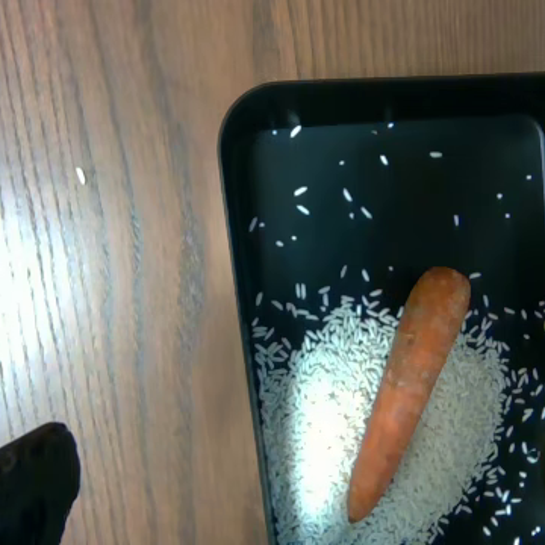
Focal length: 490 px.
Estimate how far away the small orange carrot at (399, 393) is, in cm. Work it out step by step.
Physical span ~ 2.2 cm
Opposite edges: (381, 387), (426, 404)
Apparent span = sqrt((426 - 381)**2 + (404 - 387)**2) = 48 px
Depth = focal length * physical span / apparent span = 490 * 2.2 / 48 = 22.5 cm
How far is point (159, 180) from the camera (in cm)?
21.6
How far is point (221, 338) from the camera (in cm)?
22.8
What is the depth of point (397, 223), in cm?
24.2
